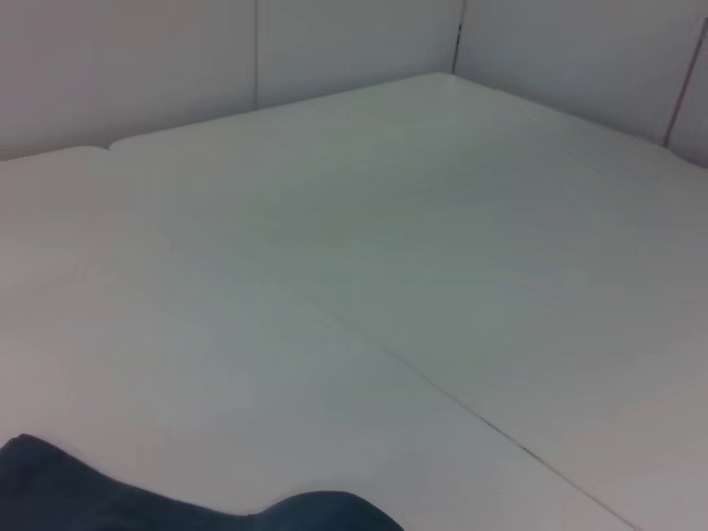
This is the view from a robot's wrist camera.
please estimate depth for the point at (x=638, y=51)
=> The camera sees the point at (x=638, y=51) at a depth of 86.9 centimeters.
Camera-to-point at (x=54, y=250) range?
=> The point at (x=54, y=250) has a depth from the camera of 56.0 centimeters.
I'd like to know which is nearer the camera: the point at (x=13, y=475) or the point at (x=266, y=93).
=> Between the point at (x=13, y=475) and the point at (x=266, y=93), the lens is nearest to the point at (x=13, y=475).
